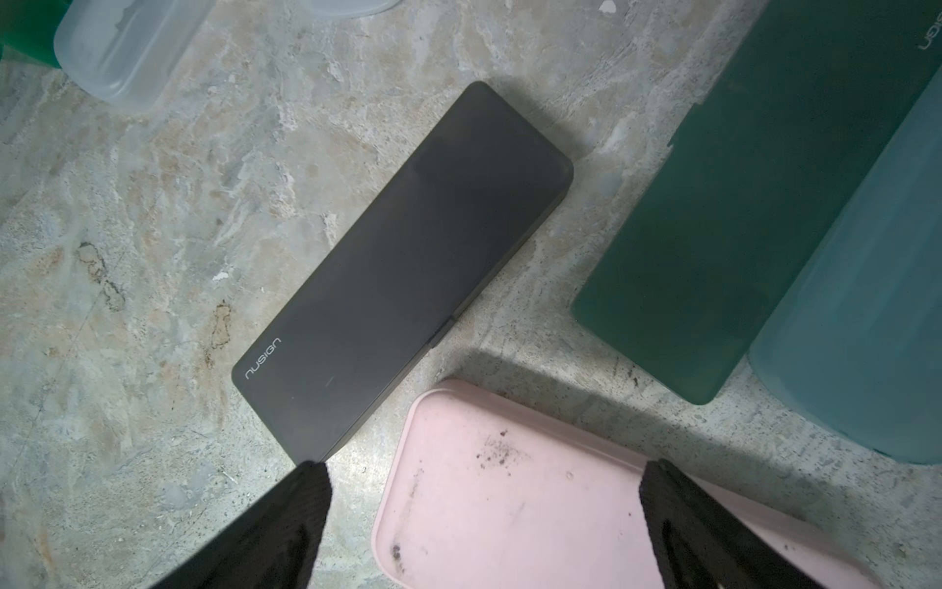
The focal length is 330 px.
the on-screen vertical direction for getting the black case located at (403, 264) to the pink case located at (510, 499) is down
The gripper backs away from the black case located at (403, 264) by moving to the right.
Horizontal side of the pink case located at (510, 499) where the fingertips appear: left
